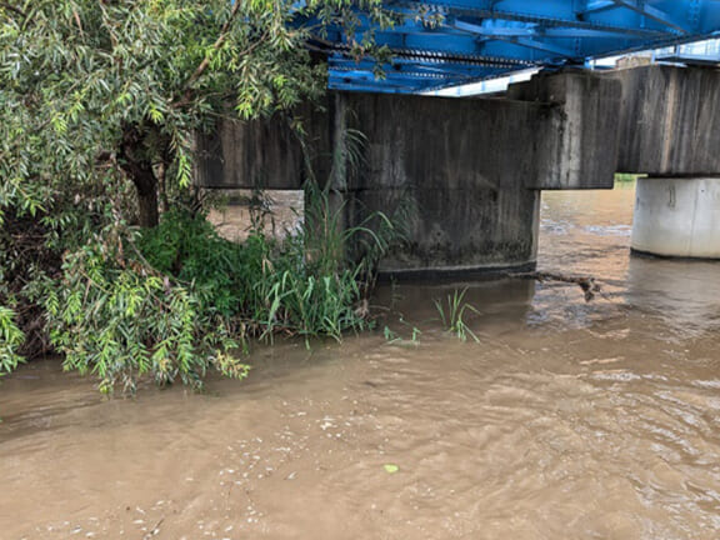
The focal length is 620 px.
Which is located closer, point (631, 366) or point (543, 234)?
point (631, 366)

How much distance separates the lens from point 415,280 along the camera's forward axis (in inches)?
369

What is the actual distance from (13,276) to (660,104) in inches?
378

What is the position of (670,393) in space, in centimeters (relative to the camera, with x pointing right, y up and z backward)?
(261, -103, -507)

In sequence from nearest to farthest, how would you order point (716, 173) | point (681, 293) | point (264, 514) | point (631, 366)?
point (264, 514), point (631, 366), point (681, 293), point (716, 173)

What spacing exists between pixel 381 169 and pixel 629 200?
18309 millimetres

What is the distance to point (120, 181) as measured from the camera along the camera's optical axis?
16.2 feet

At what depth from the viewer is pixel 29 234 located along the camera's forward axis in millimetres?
5242

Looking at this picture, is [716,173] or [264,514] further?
[716,173]

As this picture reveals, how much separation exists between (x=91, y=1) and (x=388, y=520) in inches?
150

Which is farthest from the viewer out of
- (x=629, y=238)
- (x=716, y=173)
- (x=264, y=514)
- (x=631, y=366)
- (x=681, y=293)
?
(x=629, y=238)

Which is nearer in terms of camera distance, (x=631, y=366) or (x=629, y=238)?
(x=631, y=366)

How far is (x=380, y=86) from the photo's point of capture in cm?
1799

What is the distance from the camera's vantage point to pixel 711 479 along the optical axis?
147 inches

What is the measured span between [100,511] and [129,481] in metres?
0.31

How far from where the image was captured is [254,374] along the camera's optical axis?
5.47 meters

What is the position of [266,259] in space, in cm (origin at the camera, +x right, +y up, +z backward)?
(-96, 11, -643)

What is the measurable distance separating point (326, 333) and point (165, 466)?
2801mm

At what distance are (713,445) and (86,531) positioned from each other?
3.95m

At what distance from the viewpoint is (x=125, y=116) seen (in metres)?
4.13

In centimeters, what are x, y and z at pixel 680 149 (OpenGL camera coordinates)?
(547, 206, -1029)

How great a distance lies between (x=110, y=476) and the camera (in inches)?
148

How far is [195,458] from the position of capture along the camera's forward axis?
398 centimetres
